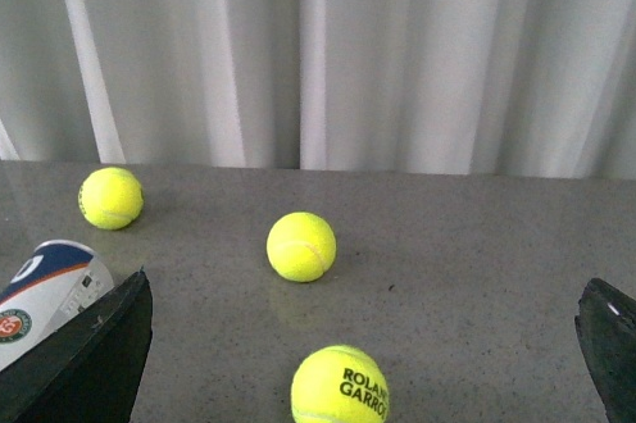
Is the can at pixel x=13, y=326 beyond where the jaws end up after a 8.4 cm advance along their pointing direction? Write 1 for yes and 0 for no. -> 1
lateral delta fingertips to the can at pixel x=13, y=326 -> 22 cm left
